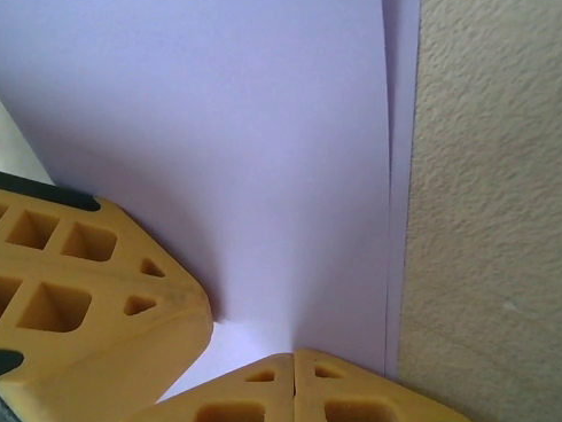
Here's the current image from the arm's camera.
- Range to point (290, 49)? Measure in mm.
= 64
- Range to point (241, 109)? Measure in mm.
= 75
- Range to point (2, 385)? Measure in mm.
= 72
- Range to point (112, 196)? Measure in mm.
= 115
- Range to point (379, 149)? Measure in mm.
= 61
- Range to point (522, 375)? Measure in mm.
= 59
